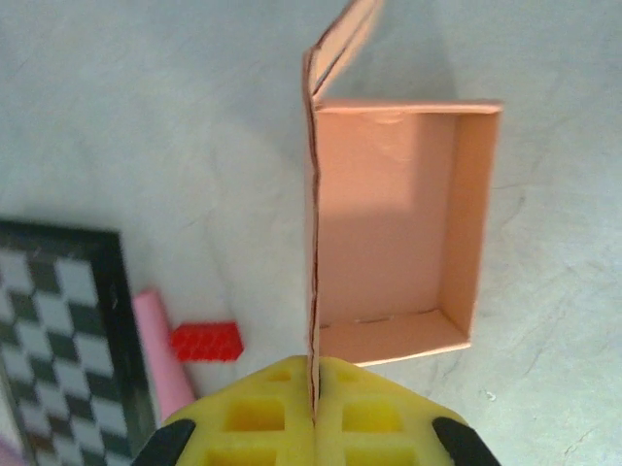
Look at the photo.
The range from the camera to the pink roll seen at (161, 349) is 36.5 centimeters.
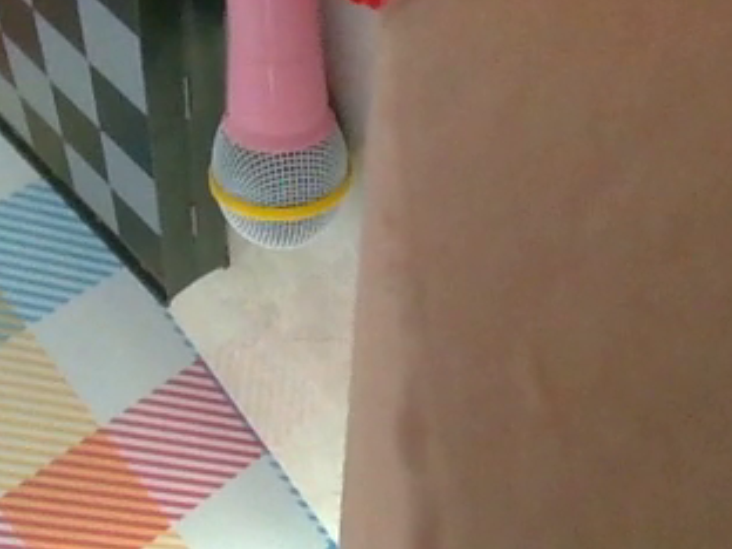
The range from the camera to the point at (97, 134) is 42.3 centimeters.
